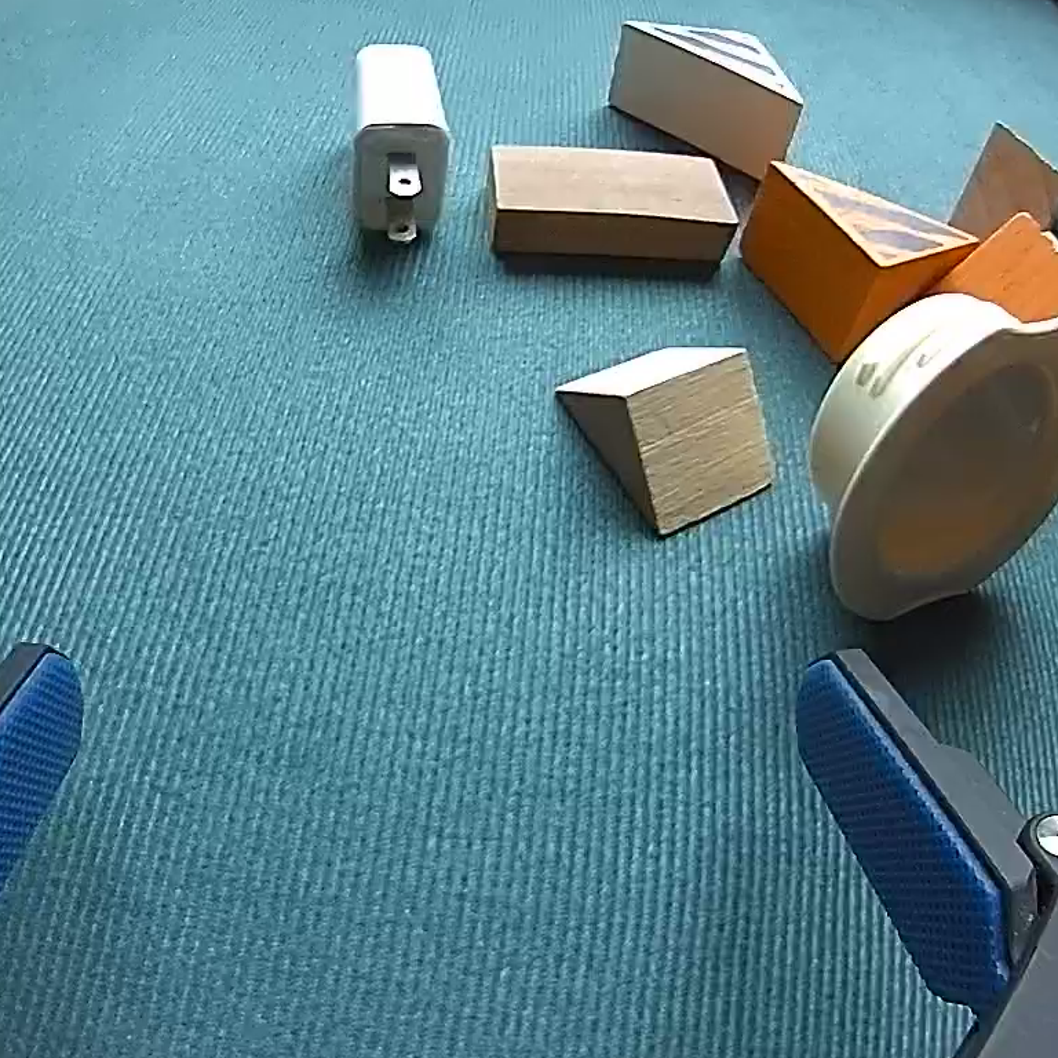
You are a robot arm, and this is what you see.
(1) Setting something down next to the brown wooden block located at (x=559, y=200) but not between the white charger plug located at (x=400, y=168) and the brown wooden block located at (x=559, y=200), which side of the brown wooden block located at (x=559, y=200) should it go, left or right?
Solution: right
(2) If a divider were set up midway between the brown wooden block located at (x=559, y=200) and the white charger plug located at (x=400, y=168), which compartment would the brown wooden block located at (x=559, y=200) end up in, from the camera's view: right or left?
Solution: right
